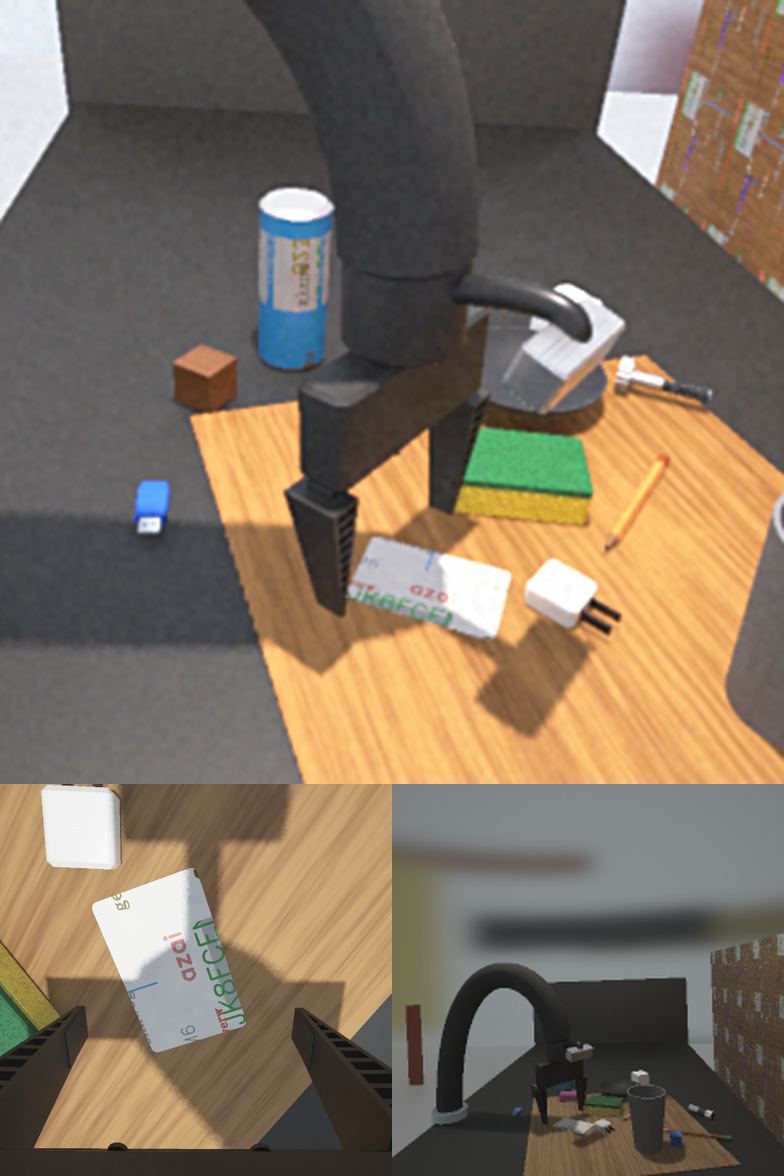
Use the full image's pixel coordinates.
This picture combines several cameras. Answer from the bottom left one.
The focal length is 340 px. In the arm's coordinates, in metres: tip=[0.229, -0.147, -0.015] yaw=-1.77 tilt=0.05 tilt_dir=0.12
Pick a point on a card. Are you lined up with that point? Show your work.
Card: at (170, 960)
Spot straight below the gripper: (190, 1010)
Offset right in the image ≈ -0.010 m
Offset up in the image ≈ 0.028 m
Image right, in the arm's axes = (cos(yaw), sin(yaw)) = (cos(-1.77), sin(-1.77)) = (-0.198, -0.980)
Image up, in the arm's axes = (-sin(yaw), cos(yaw)) = (0.980, -0.198)
Move = offset right × image right + offset up × image up = -0.010 × (-0.198, -0.980) + 0.028 × (0.980, -0.198) = (0.029, 0.004) m
Target = tip + move = (0.229, -0.147) + (0.029, 0.004) = (0.258, -0.143) m
Distance to move = √(0.029² + 0.004²) = 0.029 m
Lined up (within 0.02 m)? 0.029 ≥ 0.02, so no
